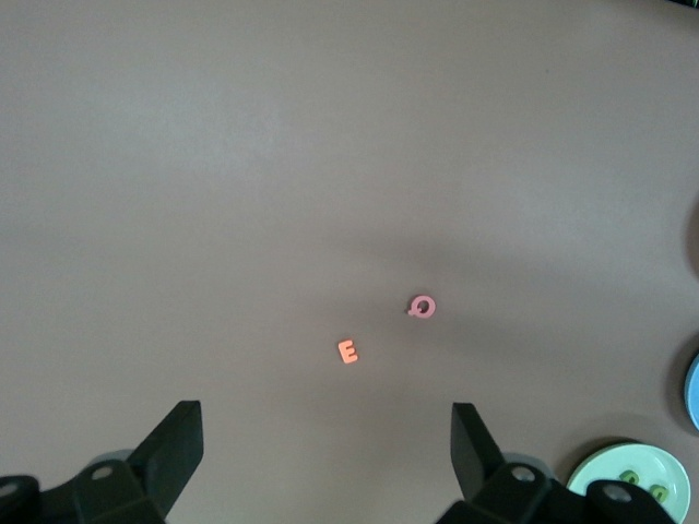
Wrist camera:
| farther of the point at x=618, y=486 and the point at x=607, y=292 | The point at x=607, y=292 |
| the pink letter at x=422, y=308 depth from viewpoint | 60.2 centimetres |
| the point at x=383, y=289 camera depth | 59.8 centimetres |
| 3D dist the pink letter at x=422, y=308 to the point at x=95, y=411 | 49.6 centimetres |
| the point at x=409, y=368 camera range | 62.0 centimetres |
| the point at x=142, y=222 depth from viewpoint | 56.6 centimetres |
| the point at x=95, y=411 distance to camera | 61.1 centimetres |
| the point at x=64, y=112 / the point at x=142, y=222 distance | 16.4 centimetres |
